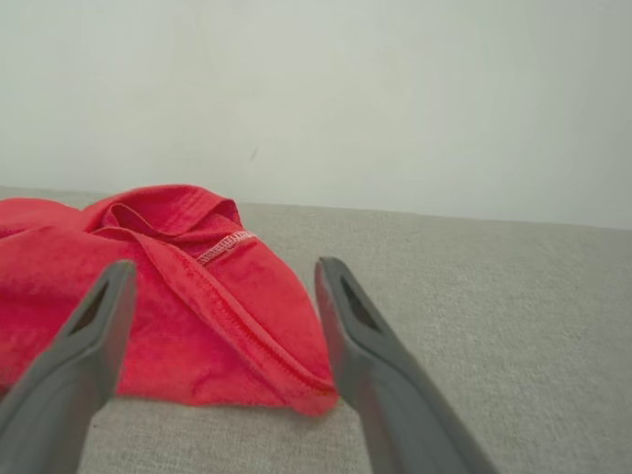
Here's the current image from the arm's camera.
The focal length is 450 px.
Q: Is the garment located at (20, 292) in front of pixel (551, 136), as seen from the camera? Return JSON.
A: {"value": true}
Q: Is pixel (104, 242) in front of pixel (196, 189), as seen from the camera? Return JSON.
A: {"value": true}
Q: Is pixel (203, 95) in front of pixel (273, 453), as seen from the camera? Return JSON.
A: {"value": false}
